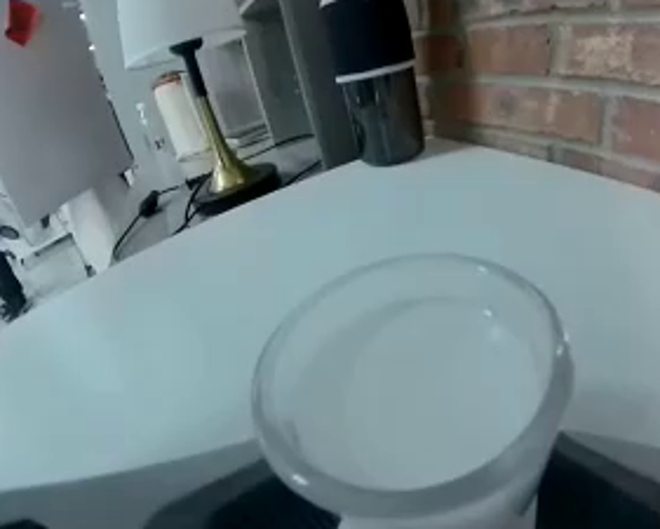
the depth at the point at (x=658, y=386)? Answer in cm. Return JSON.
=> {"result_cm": 10.2}
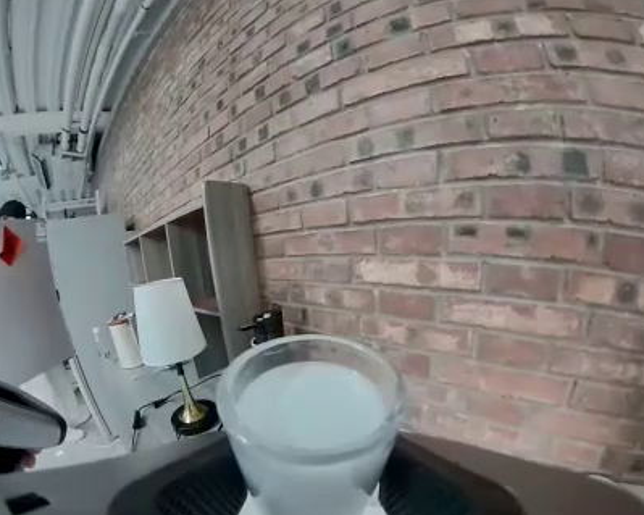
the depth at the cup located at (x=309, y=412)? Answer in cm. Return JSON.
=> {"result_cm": 6.4}
